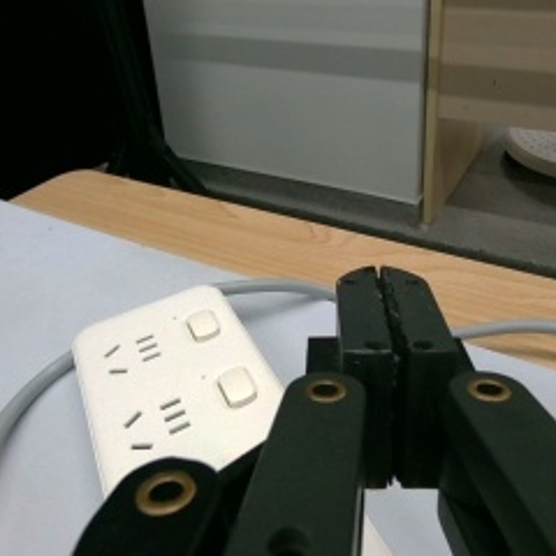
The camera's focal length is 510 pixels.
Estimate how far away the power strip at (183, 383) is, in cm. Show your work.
Real span ≈ 7.2 cm
Edges: (83, 405), (267, 365)
Apparent span = √((267 − 83)² + (405 − 365)²) = 188 px
Depth = focal length × real span / apparent span = 510 × 7.2 / 188 = 19.5 cm
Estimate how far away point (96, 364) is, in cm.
21.1
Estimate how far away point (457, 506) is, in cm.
6.9
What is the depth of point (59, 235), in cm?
35.5
